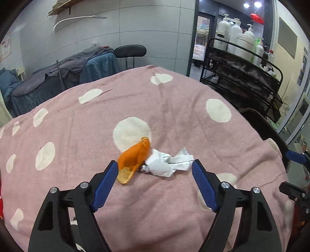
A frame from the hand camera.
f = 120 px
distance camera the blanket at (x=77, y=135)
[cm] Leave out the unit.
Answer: 18.7
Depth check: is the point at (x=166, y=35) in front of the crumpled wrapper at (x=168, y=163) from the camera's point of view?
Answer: No.
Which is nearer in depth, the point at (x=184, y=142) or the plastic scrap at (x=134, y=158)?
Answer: plastic scrap at (x=134, y=158)
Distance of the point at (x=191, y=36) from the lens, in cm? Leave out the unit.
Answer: 85.4
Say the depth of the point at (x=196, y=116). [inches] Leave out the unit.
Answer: 9.1
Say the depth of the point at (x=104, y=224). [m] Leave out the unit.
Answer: 0.088
